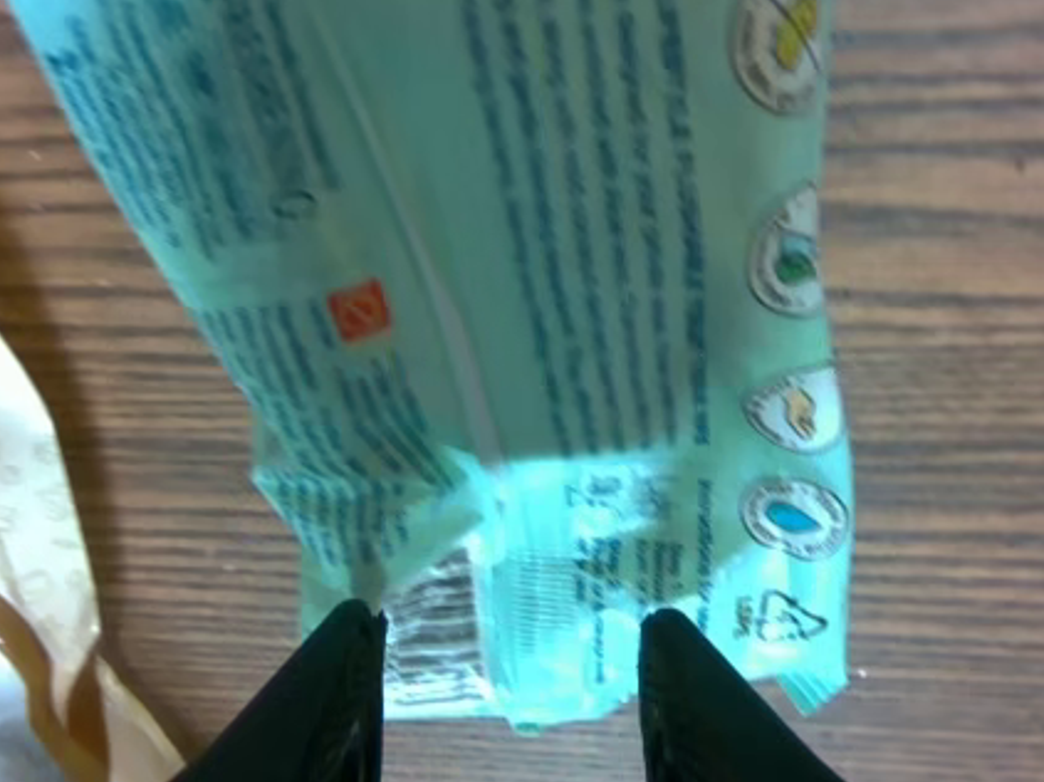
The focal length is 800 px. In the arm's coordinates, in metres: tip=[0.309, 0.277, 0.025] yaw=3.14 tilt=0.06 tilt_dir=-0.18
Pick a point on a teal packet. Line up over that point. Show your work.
Teal packet: pixel (449, 122)
Going straight down, the gripper lands at: (536, 574)
Error right in the image ≈ -0.010 m
Error up in the image ≈ 0.058 m
Image right, in the arm's axes = (cos(yaw), sin(yaw)) = (cos(3.14), sin(3.14)) = (-1.000, 0.002)
Image up, in the arm's axes = (-sin(yaw), cos(yaw)) = (-0.002, -1.000)
Move = error right * image right + error up * image up = -0.010 * (-1.000, 0.002) + 0.058 * (-0.002, -1.000) = (0.010, -0.058) m
Target = tip + move = (0.309, 0.277) + (0.010, -0.058) = (0.319, 0.219) m
Distance to move = sqrt(0.010^2 + (-0.058)^2) = 0.059 m
Lined up already (within 0.02 m)? 0.059 >= 0.02, so no
